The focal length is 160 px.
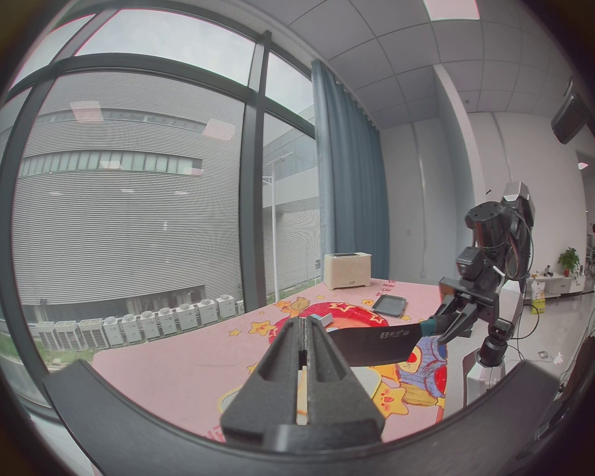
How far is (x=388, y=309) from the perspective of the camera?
1.681 ft

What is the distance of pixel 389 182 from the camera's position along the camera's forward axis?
2542 mm

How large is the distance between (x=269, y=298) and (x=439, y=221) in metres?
2.694

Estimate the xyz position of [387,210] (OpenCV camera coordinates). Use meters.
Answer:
(1.545, -0.476, 2.535)

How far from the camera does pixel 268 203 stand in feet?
3.612

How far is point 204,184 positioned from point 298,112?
1124 mm

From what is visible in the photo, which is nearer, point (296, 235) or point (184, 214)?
point (184, 214)

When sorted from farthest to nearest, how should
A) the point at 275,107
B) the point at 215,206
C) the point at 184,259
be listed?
the point at 275,107 → the point at 215,206 → the point at 184,259

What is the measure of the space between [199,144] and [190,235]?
516mm

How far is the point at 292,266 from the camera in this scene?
127.8 cm

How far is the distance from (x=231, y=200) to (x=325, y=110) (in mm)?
1129

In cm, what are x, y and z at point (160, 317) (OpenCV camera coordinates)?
(-69.0, 40.3, 61.3)

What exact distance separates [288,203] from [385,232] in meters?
1.913

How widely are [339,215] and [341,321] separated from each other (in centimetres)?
90.8

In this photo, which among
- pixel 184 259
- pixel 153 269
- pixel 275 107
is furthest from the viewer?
pixel 275 107

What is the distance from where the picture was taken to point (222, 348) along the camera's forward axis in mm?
335

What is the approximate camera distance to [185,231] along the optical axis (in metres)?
0.734

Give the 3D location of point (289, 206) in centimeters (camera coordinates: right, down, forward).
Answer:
(-6.2, -24.2, 124.2)

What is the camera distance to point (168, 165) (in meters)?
0.642

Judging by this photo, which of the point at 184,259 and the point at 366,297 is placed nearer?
the point at 366,297

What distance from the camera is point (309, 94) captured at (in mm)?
1384

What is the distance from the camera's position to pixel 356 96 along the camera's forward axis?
1.740 metres

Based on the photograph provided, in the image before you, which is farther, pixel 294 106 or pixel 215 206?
pixel 294 106
